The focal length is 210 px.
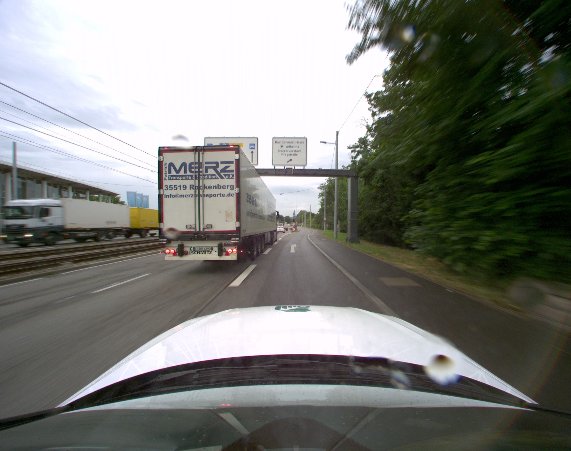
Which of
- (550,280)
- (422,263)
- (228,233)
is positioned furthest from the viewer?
(422,263)

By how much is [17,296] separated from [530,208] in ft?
34.6

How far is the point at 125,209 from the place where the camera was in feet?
82.7

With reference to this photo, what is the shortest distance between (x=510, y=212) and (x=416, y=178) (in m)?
6.33

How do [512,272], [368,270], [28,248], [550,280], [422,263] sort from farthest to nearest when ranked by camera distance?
[28,248] → [422,263] → [368,270] → [512,272] → [550,280]

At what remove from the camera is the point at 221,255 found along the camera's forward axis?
6152 millimetres

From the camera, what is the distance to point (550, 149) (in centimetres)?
316

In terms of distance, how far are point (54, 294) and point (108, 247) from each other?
39.9ft

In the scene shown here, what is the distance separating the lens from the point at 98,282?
5.97 metres

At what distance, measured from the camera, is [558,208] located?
11.0ft

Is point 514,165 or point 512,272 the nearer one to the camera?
point 514,165

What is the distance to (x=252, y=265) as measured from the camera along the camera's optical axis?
319 inches

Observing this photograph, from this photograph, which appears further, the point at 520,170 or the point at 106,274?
the point at 106,274

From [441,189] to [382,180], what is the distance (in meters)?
8.48

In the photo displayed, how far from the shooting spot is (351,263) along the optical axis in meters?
7.90

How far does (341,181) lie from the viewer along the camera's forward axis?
29060 millimetres

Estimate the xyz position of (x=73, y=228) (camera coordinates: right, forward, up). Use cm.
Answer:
(-1931, 1914, -40)

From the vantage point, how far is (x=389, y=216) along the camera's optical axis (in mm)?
13841

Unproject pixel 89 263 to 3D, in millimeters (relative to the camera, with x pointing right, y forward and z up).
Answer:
(-8045, 8586, -1553)

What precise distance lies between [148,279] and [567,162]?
8.77 metres

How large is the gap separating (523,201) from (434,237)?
2.65 metres

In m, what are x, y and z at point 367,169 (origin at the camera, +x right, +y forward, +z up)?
(2.34, 6.46, 1.65)
